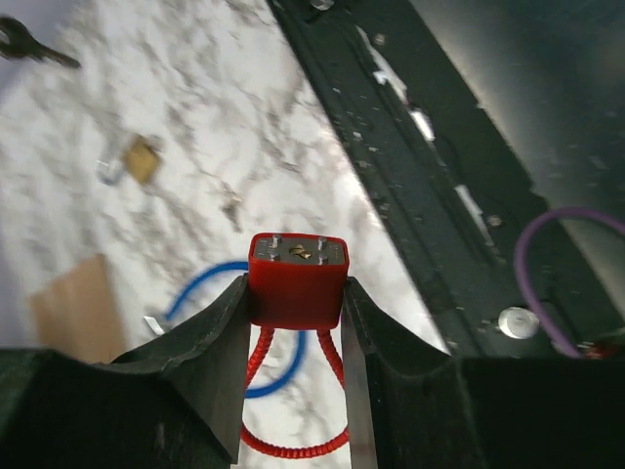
Question: For this image, determine the depth of pixel [252, 199].
Answer: 50.8 cm.

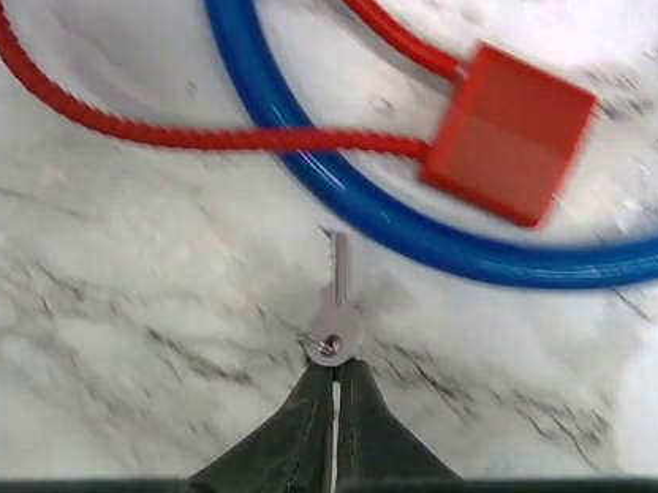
Question: For this image, determine the depth of pixel [494, 214].
Answer: 14.3 cm.

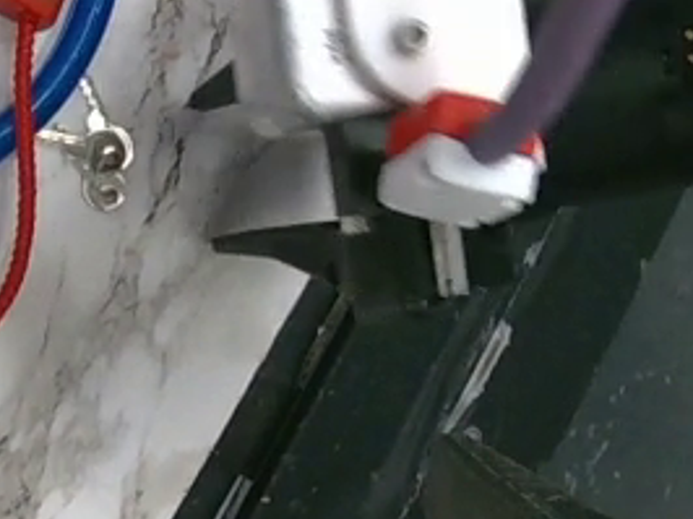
Question: For this image, determine the depth of pixel [373, 400].
Answer: 40.1 cm.

